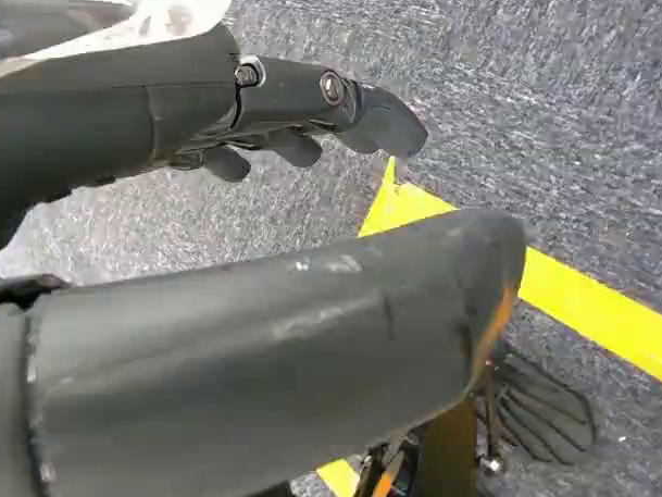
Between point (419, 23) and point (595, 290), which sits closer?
point (595, 290)

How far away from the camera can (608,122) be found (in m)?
0.566

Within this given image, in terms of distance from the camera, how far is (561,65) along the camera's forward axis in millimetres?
601

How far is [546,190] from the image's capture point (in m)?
0.604

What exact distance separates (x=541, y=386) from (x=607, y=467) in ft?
0.339

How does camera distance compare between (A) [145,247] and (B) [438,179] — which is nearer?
(B) [438,179]

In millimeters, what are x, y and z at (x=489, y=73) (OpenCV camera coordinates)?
(213, -236, 657)

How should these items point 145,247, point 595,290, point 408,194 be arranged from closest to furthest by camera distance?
point 595,290 < point 408,194 < point 145,247

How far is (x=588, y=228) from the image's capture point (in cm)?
57.2

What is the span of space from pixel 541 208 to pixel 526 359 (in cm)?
18.8

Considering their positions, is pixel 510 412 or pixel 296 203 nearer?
pixel 510 412

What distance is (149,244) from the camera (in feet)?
3.704

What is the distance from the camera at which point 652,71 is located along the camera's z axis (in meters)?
0.543

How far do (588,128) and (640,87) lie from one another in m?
0.062

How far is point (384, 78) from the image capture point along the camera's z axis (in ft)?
2.500

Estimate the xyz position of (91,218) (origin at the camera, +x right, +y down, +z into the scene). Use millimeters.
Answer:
(-686, -88, 1303)

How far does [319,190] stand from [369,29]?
0.905ft

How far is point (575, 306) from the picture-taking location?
1.886ft

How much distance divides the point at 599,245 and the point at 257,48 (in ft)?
2.363

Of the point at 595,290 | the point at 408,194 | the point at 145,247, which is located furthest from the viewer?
the point at 145,247

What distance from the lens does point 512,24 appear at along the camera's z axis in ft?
2.111

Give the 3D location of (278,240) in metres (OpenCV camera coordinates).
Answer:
(-0.099, -0.014, 0.885)

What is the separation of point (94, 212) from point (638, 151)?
4.152 ft
